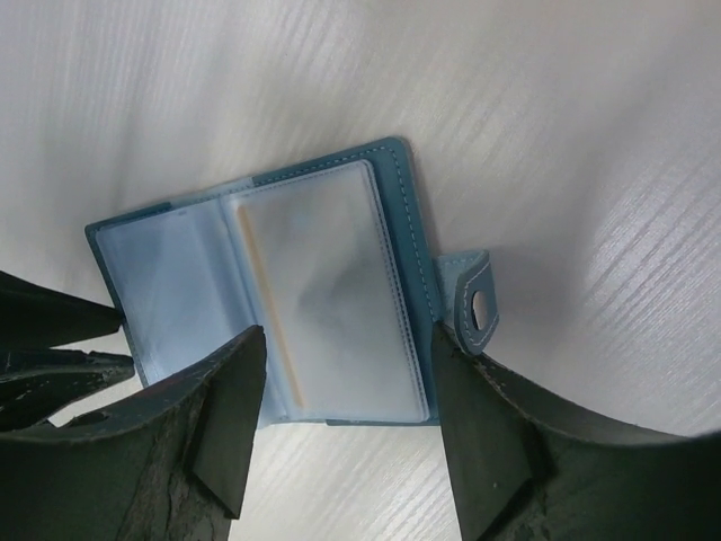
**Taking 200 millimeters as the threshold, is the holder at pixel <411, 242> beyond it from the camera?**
No.

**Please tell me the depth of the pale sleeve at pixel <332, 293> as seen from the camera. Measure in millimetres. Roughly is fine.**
160

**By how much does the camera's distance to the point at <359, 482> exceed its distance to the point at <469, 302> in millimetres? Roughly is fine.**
77

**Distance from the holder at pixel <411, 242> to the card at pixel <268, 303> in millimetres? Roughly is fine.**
62

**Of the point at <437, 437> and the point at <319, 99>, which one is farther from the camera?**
point at <437, 437>

